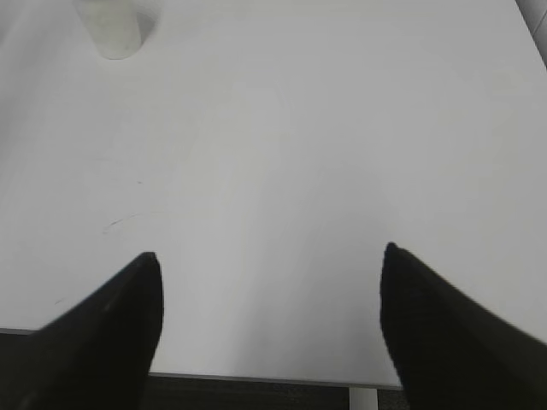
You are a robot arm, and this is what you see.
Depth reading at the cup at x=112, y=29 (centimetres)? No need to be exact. 46 centimeters
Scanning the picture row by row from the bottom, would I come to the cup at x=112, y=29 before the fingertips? no
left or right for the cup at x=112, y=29 left
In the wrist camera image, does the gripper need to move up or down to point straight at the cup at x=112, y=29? up
